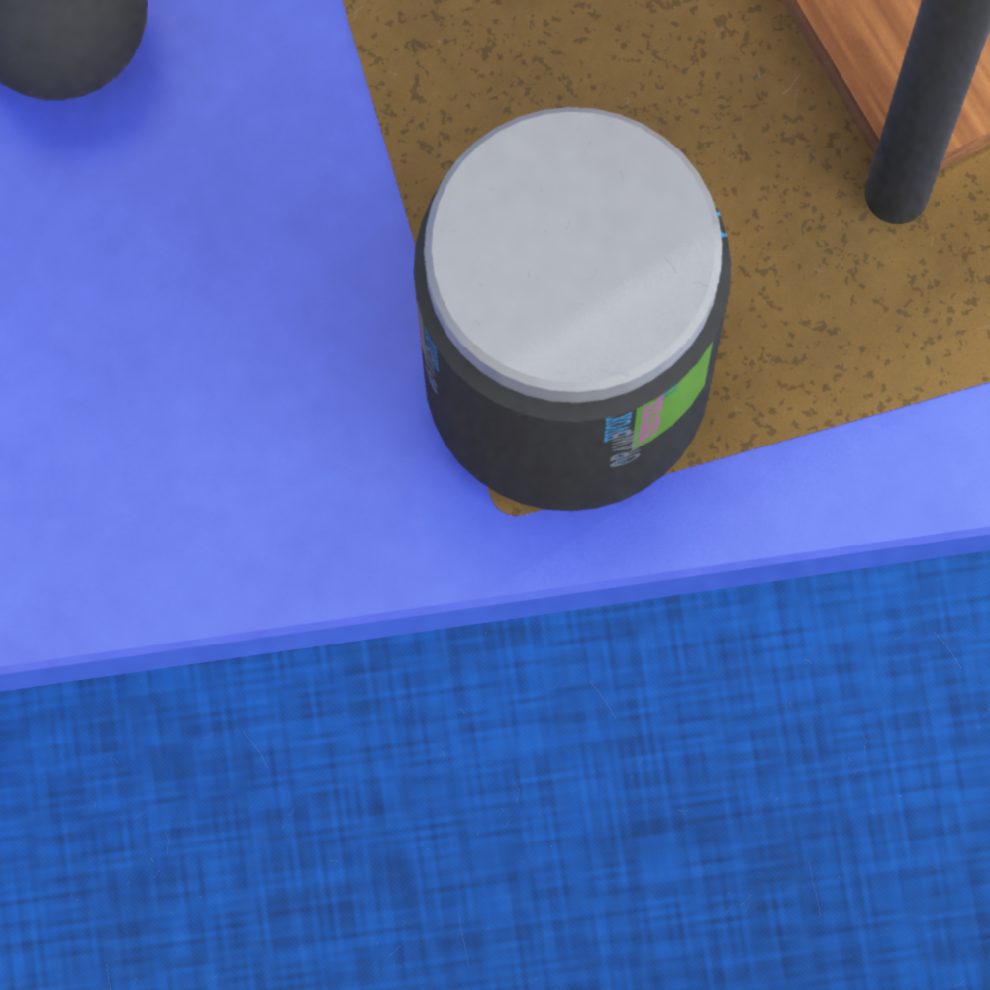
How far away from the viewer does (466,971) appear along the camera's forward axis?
75.95 inches

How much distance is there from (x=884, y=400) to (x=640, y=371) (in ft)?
0.510

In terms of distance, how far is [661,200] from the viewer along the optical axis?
0.932 m

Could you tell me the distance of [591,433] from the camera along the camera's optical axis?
953mm

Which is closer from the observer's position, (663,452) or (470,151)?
(470,151)

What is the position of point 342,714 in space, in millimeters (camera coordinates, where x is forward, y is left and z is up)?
(1963, 86, -124)

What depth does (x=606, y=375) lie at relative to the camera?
92.1cm

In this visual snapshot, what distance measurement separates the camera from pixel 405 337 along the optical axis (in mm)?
1062

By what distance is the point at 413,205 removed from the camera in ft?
3.514

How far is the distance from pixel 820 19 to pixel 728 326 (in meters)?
0.099

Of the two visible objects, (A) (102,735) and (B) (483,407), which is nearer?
(B) (483,407)

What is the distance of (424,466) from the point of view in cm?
105.3

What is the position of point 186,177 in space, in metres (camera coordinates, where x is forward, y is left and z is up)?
(1.075, 0.095, 0.098)

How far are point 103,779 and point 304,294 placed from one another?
0.931 m

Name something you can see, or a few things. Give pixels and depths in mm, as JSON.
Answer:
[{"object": "jar", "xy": [570, 307], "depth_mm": 925}]

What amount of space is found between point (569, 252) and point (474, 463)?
11.5 cm

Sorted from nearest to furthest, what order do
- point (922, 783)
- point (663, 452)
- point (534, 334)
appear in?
point (534, 334)
point (663, 452)
point (922, 783)

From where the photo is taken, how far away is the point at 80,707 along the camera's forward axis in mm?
1965
